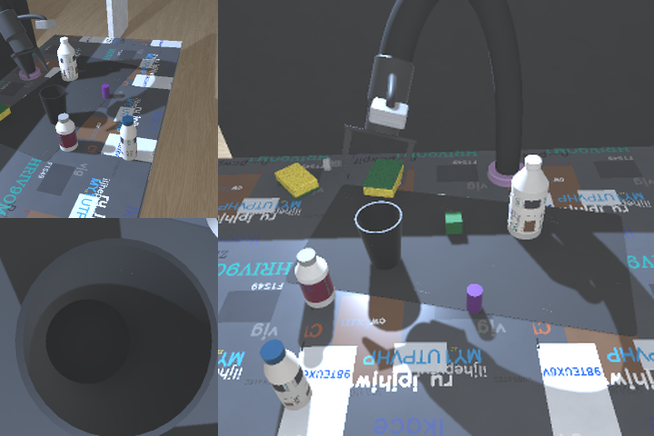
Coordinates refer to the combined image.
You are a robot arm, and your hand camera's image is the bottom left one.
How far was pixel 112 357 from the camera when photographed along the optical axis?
30.1 centimetres

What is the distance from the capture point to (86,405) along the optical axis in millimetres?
238

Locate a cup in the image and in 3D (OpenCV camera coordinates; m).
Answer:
(117,341), at (0.005, 0.009, 0.302)

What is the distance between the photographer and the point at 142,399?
0.772 ft

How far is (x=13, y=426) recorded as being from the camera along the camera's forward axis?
0.964 feet

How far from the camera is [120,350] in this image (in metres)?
0.30
